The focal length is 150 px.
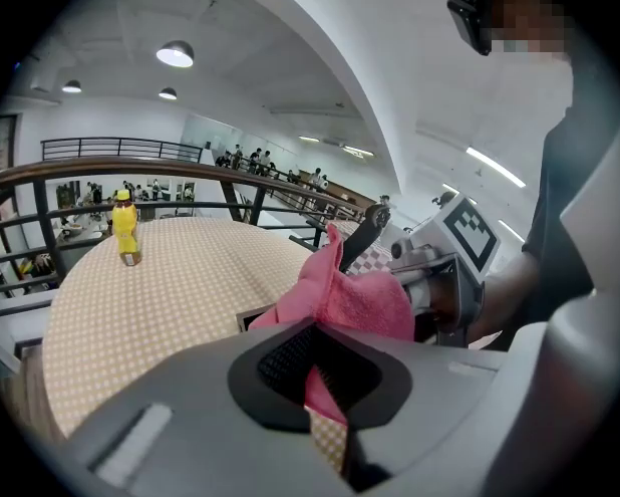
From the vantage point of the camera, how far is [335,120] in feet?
15.015

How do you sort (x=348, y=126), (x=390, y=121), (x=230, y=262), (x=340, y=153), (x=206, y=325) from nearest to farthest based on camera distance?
1. (x=206, y=325)
2. (x=230, y=262)
3. (x=390, y=121)
4. (x=348, y=126)
5. (x=340, y=153)

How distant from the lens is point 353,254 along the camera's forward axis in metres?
1.138

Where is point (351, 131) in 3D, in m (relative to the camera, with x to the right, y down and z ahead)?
(1.566, -4.483, 4.783)

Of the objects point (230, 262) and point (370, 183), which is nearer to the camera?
point (230, 262)

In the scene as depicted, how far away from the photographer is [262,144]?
6.301 metres

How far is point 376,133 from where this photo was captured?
203.7 centimetres

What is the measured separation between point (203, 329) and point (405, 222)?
749.7 centimetres

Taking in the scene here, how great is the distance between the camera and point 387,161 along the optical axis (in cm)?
312.6

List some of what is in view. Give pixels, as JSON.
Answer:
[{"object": "cloth", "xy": [346, 294]}, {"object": "dark railing", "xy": [142, 169]}, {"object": "yellow bottle", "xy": [125, 224]}]

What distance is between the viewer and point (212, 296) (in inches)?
15.57

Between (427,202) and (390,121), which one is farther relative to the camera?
(427,202)

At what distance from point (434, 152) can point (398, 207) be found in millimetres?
2889

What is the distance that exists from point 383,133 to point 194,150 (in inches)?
286.87

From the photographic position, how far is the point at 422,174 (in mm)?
5336

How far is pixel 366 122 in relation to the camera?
186.0cm

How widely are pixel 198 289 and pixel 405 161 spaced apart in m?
6.027

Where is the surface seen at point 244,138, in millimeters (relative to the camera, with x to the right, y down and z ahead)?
(-3157, -5255, 5947)
